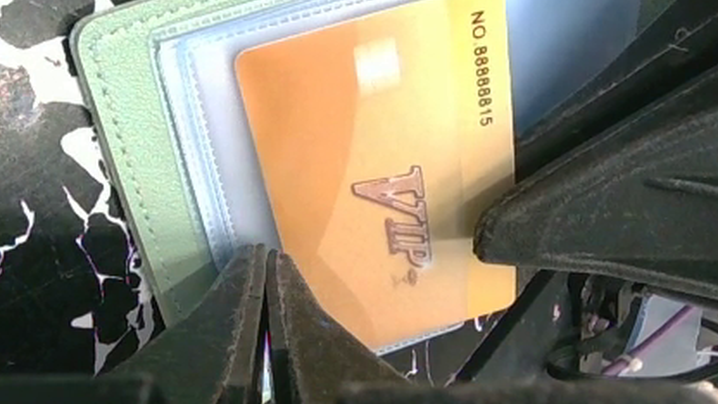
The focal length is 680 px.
Looking at the picture, what's the actual width of the orange credit card? Answer: 5.3 centimeters
